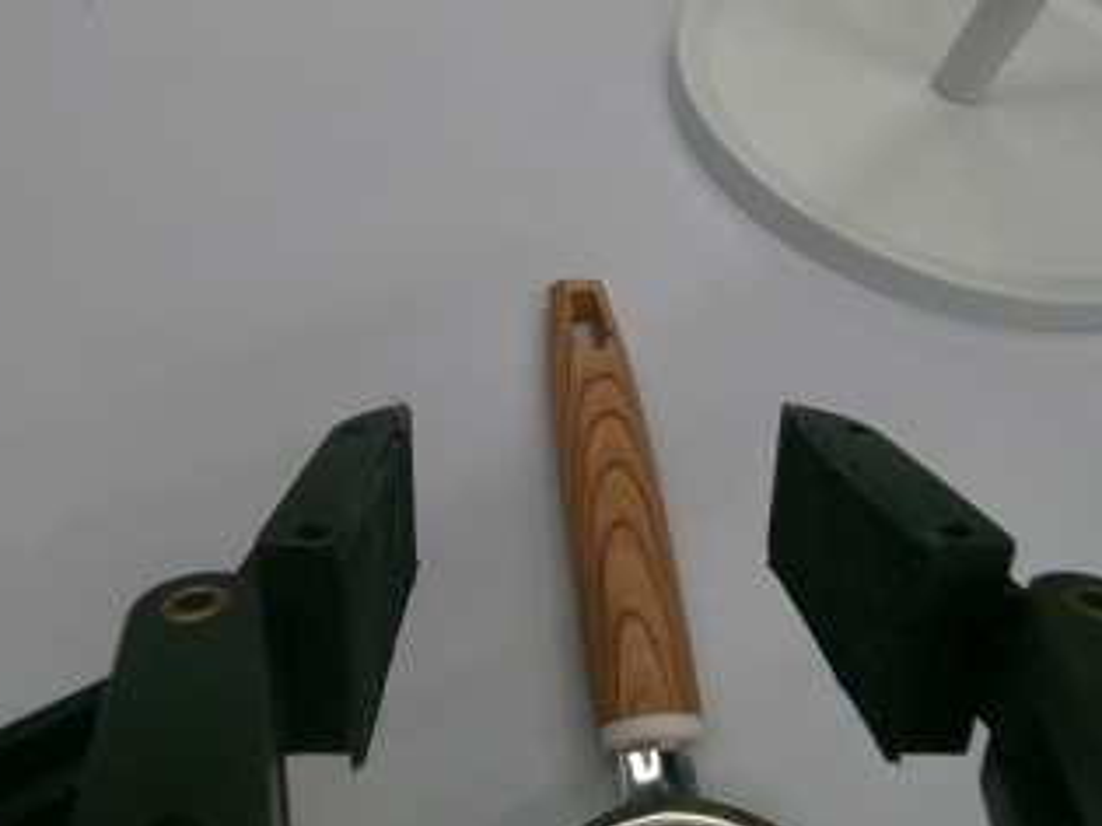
Width of the wooden handle please. Answer in meters. Reply in plain English. Answer: Just about 0.021 m.
What's the camera's distance to the wooden handle? Answer in meters. Reply in plain English. Answer: 0.148 m, roughly.
